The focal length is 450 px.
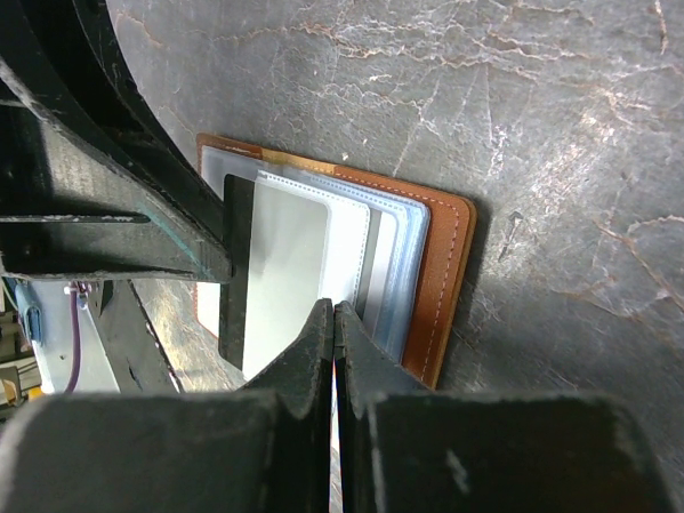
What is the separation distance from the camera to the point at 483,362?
0.125 m

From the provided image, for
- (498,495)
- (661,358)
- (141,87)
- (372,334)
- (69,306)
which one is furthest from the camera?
(69,306)

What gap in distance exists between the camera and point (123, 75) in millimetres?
174

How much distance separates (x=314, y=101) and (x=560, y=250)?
101mm

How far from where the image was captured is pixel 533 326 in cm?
11.3

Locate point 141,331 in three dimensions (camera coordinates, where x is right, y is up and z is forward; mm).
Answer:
(-157, -59, 348)

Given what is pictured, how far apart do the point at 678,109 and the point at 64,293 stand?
0.620 meters

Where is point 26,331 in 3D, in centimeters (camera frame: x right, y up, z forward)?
(-51.7, -12.3, 72.4)

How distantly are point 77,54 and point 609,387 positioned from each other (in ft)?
0.632

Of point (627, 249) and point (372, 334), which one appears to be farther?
point (372, 334)

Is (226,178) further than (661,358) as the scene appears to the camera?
Yes

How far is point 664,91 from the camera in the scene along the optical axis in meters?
0.087

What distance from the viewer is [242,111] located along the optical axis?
0.658ft

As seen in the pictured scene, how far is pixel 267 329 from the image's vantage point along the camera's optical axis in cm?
18.6

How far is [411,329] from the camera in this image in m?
0.135

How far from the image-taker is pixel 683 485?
0.094m

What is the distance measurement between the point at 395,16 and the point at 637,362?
11.2 cm

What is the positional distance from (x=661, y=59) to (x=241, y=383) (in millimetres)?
217

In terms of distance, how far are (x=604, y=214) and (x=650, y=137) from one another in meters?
0.017

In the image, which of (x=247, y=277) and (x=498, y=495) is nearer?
(x=498, y=495)

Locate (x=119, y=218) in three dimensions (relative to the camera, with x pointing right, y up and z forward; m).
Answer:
(-0.081, 0.014, 0.162)

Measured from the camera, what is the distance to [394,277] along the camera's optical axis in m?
0.135

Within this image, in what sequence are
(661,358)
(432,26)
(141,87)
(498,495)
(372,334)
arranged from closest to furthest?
(498,495), (661,358), (432,26), (372,334), (141,87)
